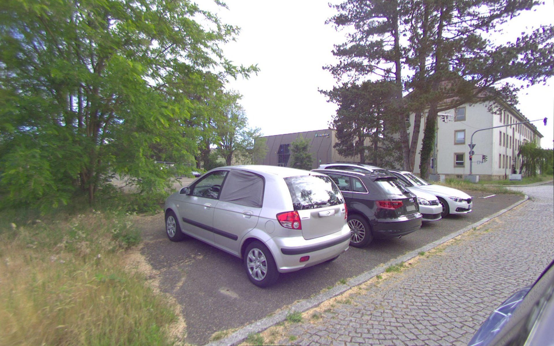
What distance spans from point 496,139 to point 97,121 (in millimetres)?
50087

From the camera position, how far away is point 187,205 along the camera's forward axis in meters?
4.98

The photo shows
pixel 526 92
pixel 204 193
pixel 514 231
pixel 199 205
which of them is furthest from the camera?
pixel 526 92

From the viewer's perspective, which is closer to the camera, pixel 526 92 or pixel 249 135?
pixel 526 92

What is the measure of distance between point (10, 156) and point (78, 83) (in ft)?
5.40

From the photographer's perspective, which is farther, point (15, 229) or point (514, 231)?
point (514, 231)

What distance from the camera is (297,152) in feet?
175

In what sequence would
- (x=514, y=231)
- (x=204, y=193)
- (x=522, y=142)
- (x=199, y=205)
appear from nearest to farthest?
(x=199, y=205)
(x=204, y=193)
(x=514, y=231)
(x=522, y=142)

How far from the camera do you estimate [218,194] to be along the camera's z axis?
4524mm

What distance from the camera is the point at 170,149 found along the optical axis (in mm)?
6353

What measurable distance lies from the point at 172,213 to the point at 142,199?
10.1 ft

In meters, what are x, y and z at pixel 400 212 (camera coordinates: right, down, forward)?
(2.33, 0.76, 5.27)

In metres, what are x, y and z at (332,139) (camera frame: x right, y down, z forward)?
(12.96, -6.34, 62.58)

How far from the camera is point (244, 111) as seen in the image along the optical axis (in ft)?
148

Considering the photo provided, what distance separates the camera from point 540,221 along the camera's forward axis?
868 cm

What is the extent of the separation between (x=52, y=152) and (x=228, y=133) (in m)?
40.1

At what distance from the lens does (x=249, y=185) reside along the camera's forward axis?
13.2 feet

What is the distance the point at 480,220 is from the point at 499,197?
353 inches

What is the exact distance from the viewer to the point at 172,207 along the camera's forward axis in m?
5.38

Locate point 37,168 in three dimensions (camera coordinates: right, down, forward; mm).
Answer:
(-3874, -20, 4698)

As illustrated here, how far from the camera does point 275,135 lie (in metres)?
75.9

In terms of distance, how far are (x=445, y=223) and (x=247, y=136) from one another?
41547mm

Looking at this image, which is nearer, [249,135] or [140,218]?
[140,218]
